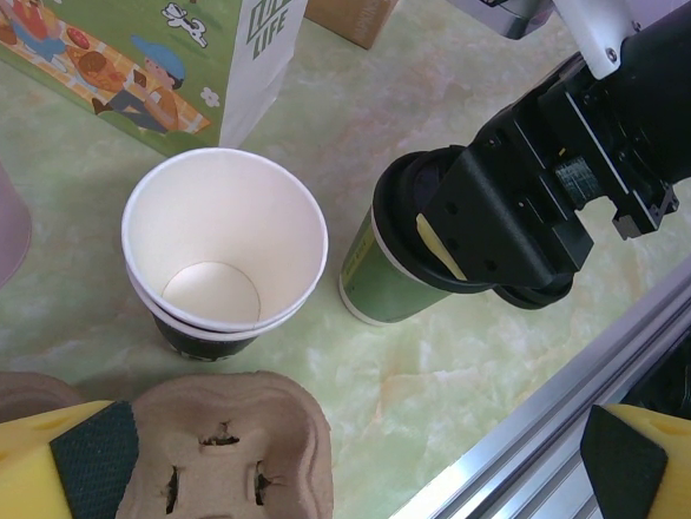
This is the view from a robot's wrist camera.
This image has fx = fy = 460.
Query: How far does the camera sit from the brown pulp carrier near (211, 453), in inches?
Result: 10.1 in.
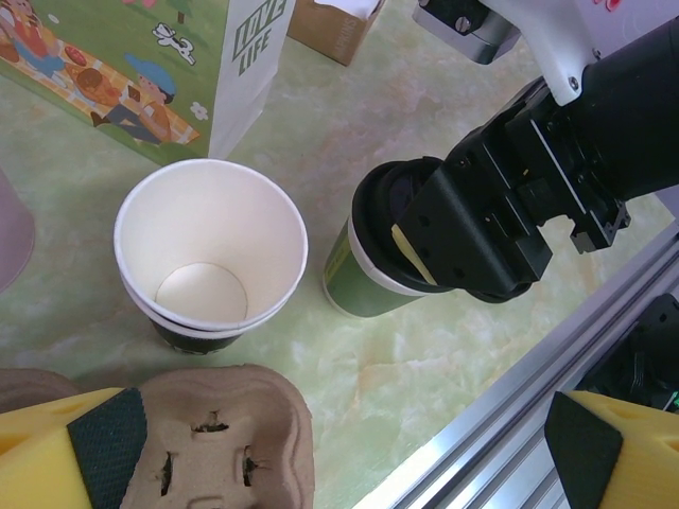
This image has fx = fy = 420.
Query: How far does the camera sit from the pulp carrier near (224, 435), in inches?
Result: 10.0 in.
